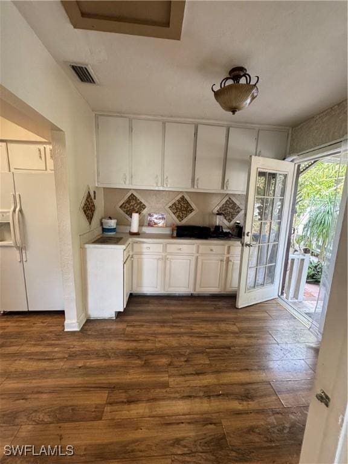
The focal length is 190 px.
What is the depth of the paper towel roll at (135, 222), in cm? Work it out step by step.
Opposite edges: (136, 212), (134, 233)
True size ≈ 31.3 cm
Size in the image = √((136 − 134)² + (233 − 212)²) = 21 px
Distance from the camera = focal length × true size / size in the image = 190 × 31.3 / 21 = 283.2 cm
